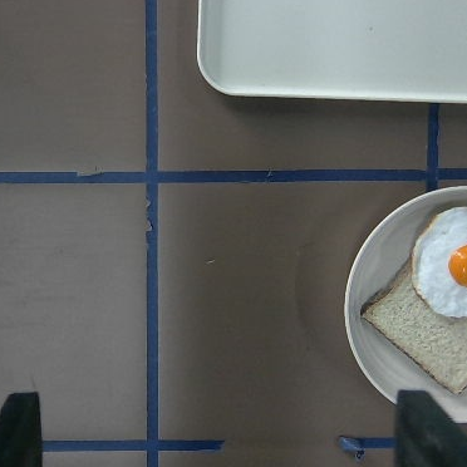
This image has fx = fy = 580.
the bread distance (gripper tips) - 40.7 centimetres
